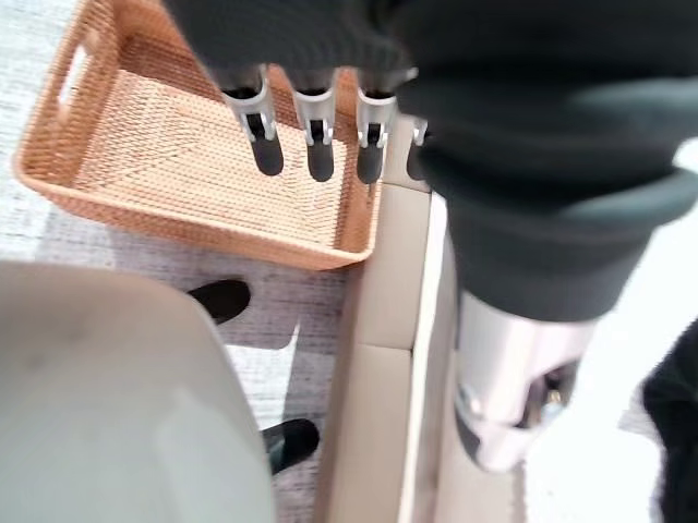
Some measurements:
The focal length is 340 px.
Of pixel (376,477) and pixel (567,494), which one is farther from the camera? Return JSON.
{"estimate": "pixel (376,477)"}
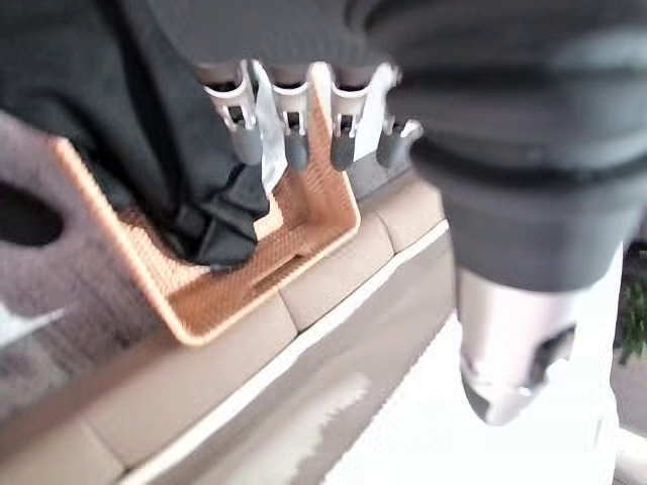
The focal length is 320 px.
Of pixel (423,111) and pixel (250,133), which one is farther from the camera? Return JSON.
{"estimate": "pixel (250,133)"}
